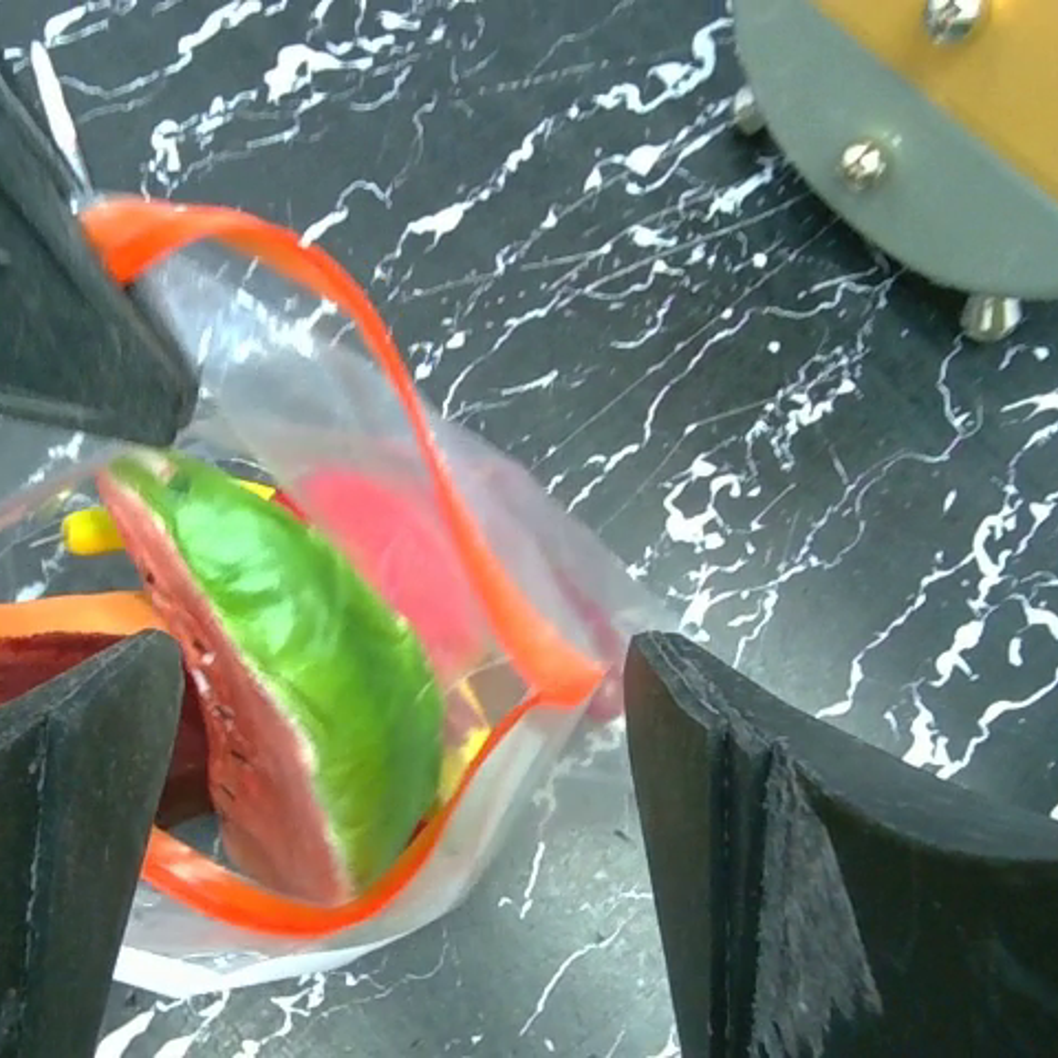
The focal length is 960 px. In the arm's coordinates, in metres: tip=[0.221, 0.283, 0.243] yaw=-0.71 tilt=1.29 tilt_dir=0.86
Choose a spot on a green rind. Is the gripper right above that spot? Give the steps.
Green rind: at (254, 583)
Going straight down, the gripper lands at: (428, 828)
Gap right in the image ~ -0.025 m
Gap up in the image ~ 0.014 m
Image right, in the arm's axes = (cos(yaw), sin(yaw)) = (cos(-0.71), sin(-0.71)) = (0.758, -0.652)
Image up, in the arm's axes = (-sin(yaw), cos(yaw)) = (0.652, 0.758)
Move = gap right * image right + gap up * image up = -0.025 * (0.758, -0.652) + 0.014 * (0.652, 0.758) = (-0.010, 0.027) m
Goal = tip + move = (0.221, 0.283) + (-0.010, 0.027) = (0.211, 0.310) m
Length of the move = sqrt((-0.010)**2 + 0.027**2) = 0.029 m
Lined up (within 0.02 m)? 0.029 >= 0.02, so no
